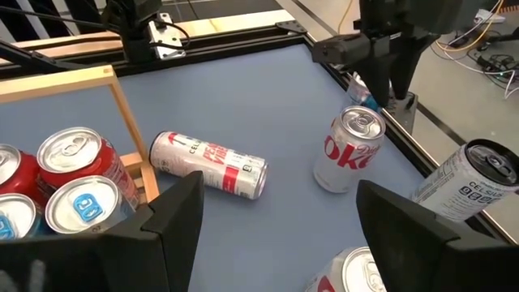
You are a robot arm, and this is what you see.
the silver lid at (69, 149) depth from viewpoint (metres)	0.25
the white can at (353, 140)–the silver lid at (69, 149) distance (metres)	0.29
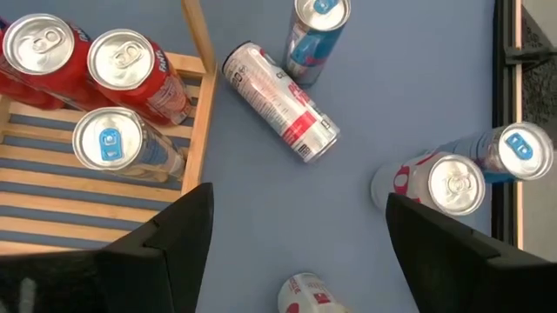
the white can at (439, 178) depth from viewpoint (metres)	0.25
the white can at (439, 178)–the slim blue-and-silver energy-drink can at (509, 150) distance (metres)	0.07
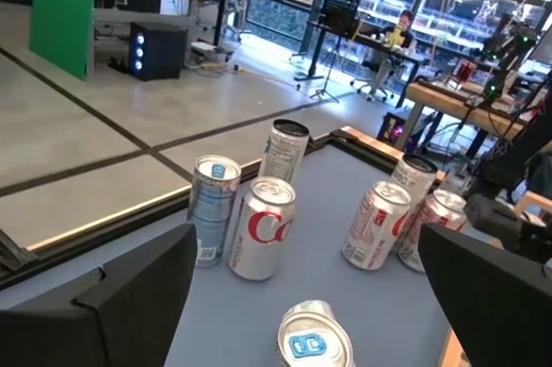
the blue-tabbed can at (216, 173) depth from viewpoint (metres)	0.39
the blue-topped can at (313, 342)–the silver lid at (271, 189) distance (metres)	0.20
